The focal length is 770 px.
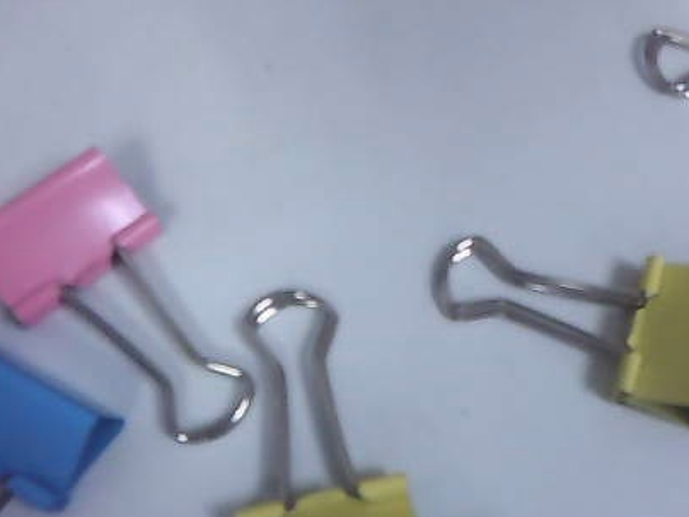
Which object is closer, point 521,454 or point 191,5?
point 521,454

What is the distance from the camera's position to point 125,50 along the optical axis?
5.81 inches

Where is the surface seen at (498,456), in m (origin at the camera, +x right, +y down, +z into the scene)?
(0.024, 0.031, 0.120)

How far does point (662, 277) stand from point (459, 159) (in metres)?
0.04

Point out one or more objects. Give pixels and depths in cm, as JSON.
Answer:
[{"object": "blue clip", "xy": [9, 418], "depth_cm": 11.2}]

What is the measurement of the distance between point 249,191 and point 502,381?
54mm

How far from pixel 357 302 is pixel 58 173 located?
0.05 m

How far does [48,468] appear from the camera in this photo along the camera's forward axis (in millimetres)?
111

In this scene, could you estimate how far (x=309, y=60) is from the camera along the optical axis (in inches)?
5.85

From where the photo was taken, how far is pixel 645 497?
0.12 metres

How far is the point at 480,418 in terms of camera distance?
0.12 metres

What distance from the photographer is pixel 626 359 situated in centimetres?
12.3

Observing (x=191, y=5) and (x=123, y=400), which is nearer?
(x=123, y=400)

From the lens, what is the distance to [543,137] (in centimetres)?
14.4

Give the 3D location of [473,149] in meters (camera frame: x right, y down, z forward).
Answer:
(0.024, -0.020, 0.142)

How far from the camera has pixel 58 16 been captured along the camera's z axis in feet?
0.49

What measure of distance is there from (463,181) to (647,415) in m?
0.05
